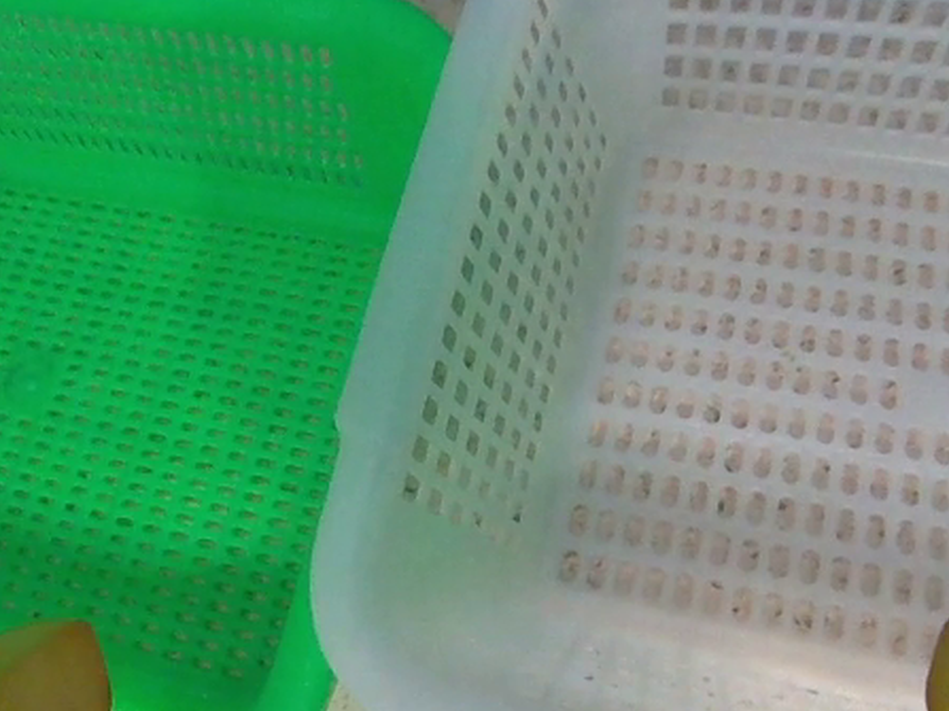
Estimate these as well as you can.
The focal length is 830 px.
> Is the white basket located at (765, 366) to the left of the parallel jaws? Return a boolean.
False
> Measured against the white basket located at (765, 366), does the green basket located at (113, 177) sit left or right in the frame?
Left
> Picture-wise, does getting the green basket located at (113, 177) to the white basket located at (765, 366) require moving it down or up?
Down
